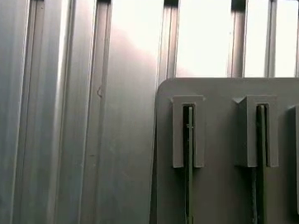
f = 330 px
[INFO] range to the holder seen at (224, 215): 16.9 cm
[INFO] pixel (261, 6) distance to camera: 19.4 cm
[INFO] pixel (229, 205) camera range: 17.0 cm
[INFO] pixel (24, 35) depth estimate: 20.4 cm
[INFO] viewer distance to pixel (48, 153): 19.2 cm
